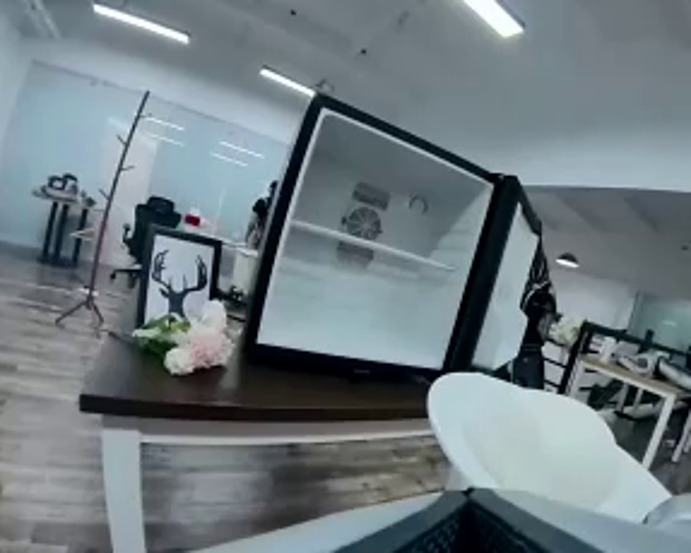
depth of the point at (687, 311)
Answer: The depth at the point at (687, 311) is 10.4 ft.
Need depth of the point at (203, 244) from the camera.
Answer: The distance from the camera to the point at (203, 244) is 2.6 ft.
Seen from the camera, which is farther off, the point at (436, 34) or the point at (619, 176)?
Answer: In this photo, of the point at (436, 34) and the point at (619, 176), the more distant one is the point at (436, 34).
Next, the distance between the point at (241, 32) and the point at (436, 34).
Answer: In the real scene, the point at (241, 32) and the point at (436, 34) are separated by 8.0 ft, point to point.
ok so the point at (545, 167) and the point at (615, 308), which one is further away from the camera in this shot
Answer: Checking the point at (545, 167) against the point at (615, 308), the farther from the camera turns out to be the point at (615, 308).
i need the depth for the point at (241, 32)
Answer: From where the picture was taken, the point at (241, 32) is about 14.1 ft away.
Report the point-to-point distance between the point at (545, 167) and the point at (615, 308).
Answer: Measured in 3D, the distance from the point at (545, 167) to the point at (615, 308) is 7.2 ft.
